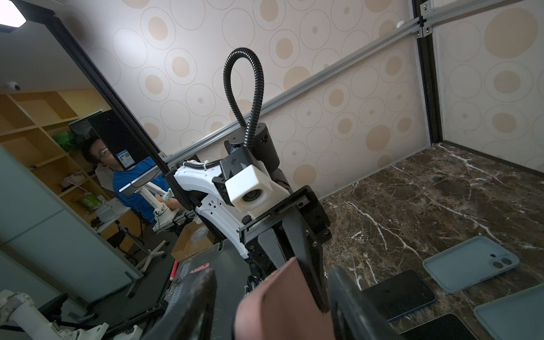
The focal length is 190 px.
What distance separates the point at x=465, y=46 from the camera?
roughly 56.2 cm
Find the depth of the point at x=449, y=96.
roughly 67.3 cm
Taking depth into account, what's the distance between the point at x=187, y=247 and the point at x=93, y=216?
roughly 219.2 cm
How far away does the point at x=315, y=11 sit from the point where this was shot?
roughly 61.7 cm
